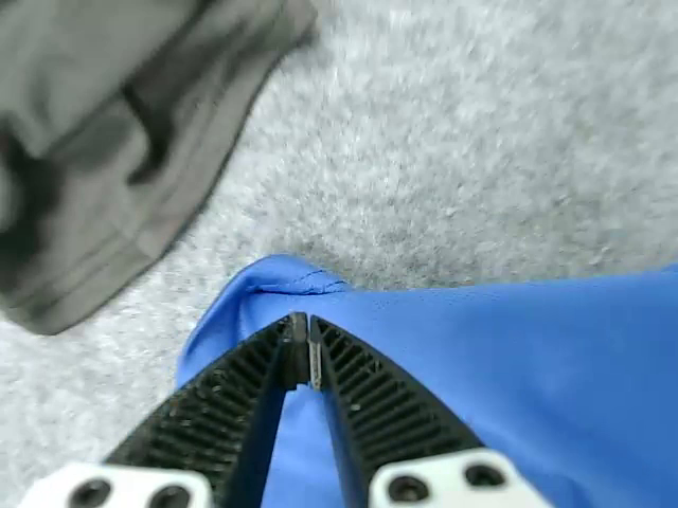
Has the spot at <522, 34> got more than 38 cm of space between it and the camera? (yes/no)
No.
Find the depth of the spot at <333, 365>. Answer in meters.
About 0.105 m.
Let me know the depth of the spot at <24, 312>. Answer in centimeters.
About 16.6 cm.
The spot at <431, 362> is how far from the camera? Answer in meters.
About 0.130 m.
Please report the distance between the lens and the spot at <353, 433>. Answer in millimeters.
About 86 mm.
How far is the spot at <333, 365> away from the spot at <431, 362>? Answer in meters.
About 0.038 m.
